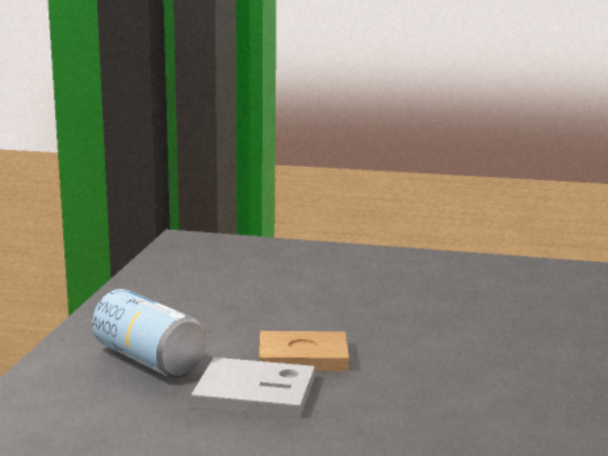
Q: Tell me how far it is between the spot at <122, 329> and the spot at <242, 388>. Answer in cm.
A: 15 cm
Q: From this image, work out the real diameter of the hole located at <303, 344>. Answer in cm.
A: 3 cm
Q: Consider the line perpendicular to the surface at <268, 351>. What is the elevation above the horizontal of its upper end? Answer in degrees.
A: 88°
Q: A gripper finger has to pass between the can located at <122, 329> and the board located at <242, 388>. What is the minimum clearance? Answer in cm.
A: 1 cm
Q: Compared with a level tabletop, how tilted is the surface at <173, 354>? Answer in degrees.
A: 90°
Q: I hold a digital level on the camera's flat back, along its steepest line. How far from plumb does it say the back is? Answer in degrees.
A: 17°
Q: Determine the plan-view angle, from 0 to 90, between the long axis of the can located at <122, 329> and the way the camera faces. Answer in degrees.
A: 46°
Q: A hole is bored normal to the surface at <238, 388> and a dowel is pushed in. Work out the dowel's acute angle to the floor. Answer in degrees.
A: 90°
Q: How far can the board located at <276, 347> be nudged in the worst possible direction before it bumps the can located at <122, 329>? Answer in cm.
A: 6 cm
